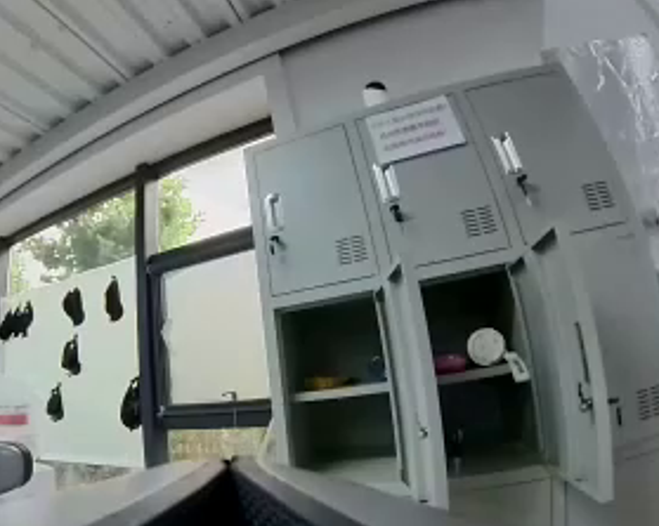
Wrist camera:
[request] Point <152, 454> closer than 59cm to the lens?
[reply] No.
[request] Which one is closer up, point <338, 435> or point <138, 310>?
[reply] Point <338, 435>.
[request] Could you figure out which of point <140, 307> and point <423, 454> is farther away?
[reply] Point <140, 307>.
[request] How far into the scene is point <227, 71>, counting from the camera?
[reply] 167cm.
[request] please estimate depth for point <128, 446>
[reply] 158cm.
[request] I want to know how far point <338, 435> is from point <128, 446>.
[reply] 129cm.
